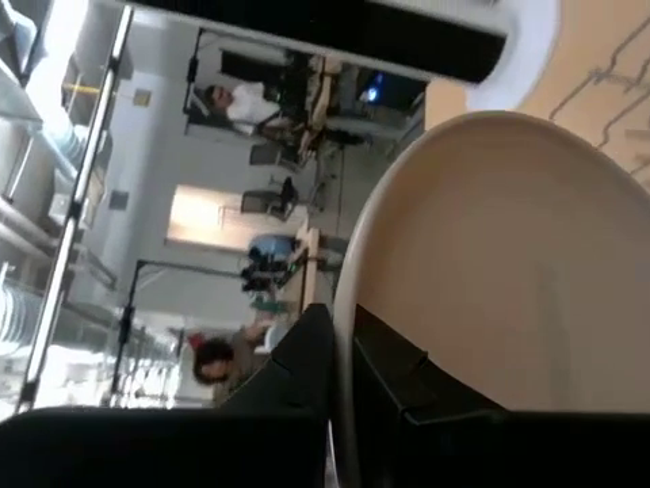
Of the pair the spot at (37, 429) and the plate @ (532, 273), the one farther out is the plate @ (532, 273).
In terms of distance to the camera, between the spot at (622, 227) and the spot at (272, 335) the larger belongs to the spot at (272, 335).
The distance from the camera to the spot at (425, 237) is 146mm.
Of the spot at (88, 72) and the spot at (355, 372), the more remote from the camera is the spot at (88, 72).
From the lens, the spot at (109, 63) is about 3617mm away.
